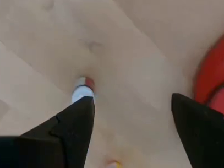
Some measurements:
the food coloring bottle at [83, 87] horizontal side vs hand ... left
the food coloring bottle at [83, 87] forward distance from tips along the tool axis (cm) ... 4.4
